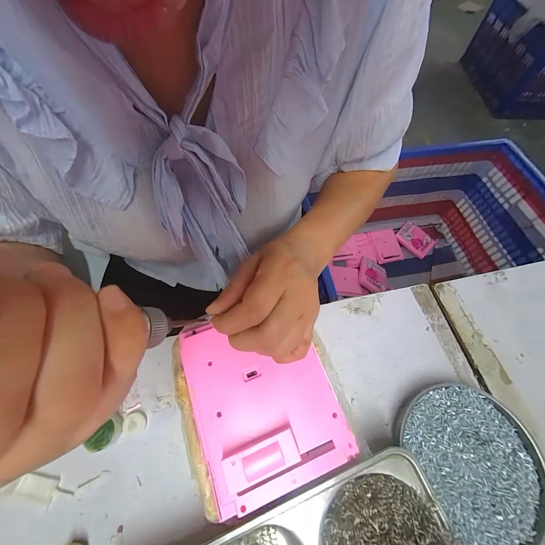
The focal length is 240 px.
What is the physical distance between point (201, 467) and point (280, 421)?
0.081 metres

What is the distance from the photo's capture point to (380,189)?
12.87 inches

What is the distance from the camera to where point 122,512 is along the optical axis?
0.754 feet

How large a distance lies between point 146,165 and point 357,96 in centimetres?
19.3

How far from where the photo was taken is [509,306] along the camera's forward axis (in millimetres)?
329

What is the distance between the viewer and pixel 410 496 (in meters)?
0.202

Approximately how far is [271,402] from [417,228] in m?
1.180

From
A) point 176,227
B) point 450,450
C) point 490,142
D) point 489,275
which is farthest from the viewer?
point 490,142

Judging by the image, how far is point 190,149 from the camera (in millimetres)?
184

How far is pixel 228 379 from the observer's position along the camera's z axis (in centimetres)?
22.9

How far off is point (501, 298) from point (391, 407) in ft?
0.750

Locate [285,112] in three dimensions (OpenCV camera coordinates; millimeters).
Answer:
(10, -134, 202)

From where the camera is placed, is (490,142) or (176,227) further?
(490,142)

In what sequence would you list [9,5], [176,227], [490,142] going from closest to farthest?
[9,5] < [176,227] < [490,142]

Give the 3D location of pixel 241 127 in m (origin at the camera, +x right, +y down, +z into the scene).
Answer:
(-0.025, -0.119, 0.197)

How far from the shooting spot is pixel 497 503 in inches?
8.62

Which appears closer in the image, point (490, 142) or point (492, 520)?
point (492, 520)

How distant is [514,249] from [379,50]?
1.072 meters

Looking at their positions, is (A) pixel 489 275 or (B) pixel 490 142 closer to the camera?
(A) pixel 489 275

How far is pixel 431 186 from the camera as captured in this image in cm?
115.6

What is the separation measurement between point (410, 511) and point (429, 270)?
110.6 centimetres

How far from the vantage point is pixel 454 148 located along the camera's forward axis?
38.49 inches

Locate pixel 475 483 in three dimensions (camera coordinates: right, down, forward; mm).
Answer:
(192, 199, 227)
